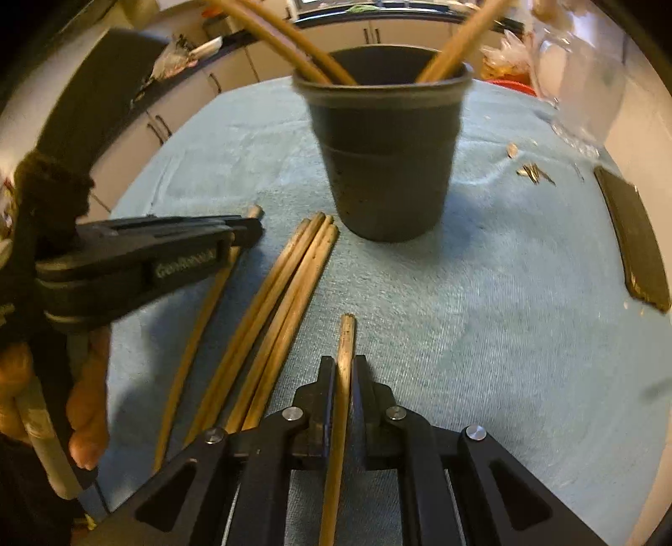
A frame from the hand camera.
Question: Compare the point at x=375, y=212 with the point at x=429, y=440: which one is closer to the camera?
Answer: point at x=429, y=440

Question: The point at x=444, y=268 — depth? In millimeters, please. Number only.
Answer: 140

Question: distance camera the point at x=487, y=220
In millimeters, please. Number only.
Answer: 147

